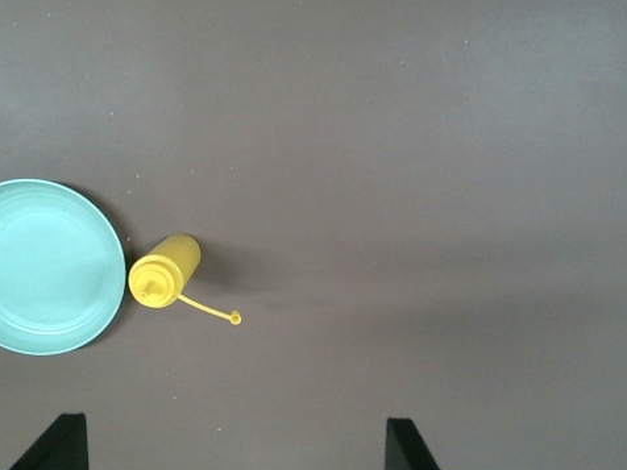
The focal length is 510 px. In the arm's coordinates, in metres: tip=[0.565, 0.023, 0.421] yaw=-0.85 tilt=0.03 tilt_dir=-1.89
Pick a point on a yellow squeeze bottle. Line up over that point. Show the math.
Yellow squeeze bottle: pixel (158, 277)
Where the gripper would land: (255, 242)
Error right in the picture ≈ -0.080 m
Error up in the picture ≈ -0.007 m
Picture right, in the arm's axes = (cos(yaw), sin(yaw)) = (cos(-0.85), sin(-0.85)) = (0.660, -0.751)
Picture up, in the arm's axes = (-sin(yaw), cos(yaw)) = (0.751, 0.660)
Move = error right × picture right + error up × picture up = -0.080 × (0.660, -0.751) + (-0.007) × (0.751, 0.660) = (-0.058, 0.055) m
New position = tip + move = (0.565, 0.023) + (-0.058, 0.055) = (0.507, 0.078) m
Distance to move = √((-0.058)² + 0.055²) = 0.080 m
Lined up to begin with (within 0.02 m)? 0.080 ≥ 0.02, so no
